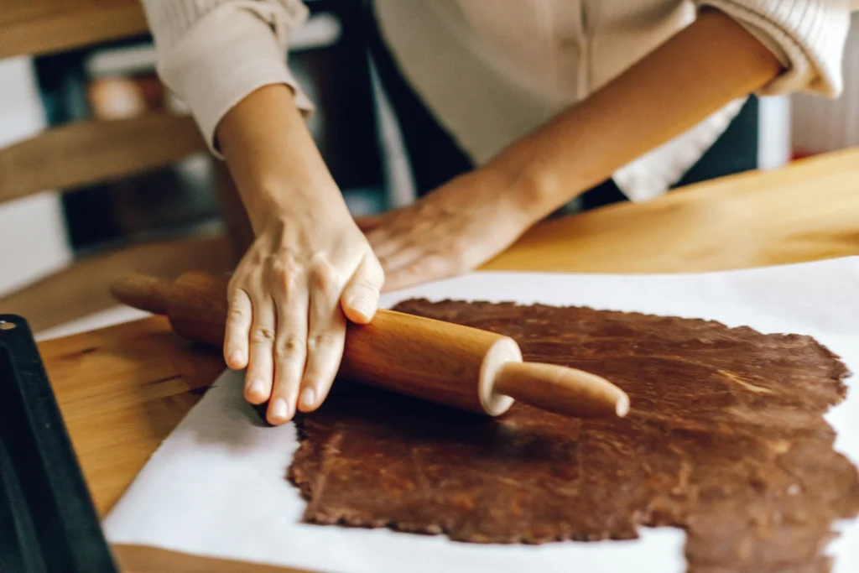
Work out how far the wooden rolling pin is from the camera's viewpoint. Answer: Roughly 859 mm
i need the depth for the spot at pixel (96, 408) Answer: Roughly 922 mm
1300 mm: is the spot at pixel (498, 377) farther than that from the camera? (yes/no) Answer: No
How far apart are the wooden rolling pin at (398, 354) and the spot at pixel (751, 459) in real space, point to point? Answer: Roughly 244 mm
